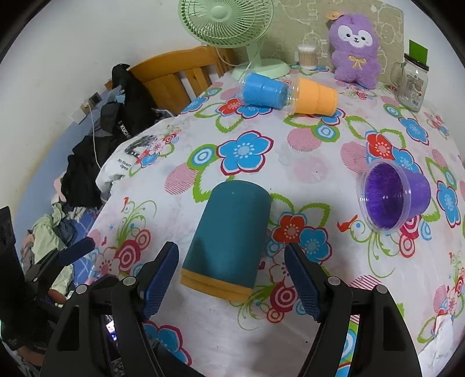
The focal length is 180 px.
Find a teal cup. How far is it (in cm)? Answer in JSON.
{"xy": [232, 232], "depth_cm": 14.3}
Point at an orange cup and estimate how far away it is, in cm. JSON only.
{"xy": [315, 97], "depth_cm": 22.7}
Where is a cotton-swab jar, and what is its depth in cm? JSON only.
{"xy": [307, 56], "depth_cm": 35.4}
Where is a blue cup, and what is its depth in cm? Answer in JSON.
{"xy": [261, 90], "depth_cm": 27.4}
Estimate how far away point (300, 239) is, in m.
0.177
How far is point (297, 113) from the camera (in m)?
0.284
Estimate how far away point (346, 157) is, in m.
0.212
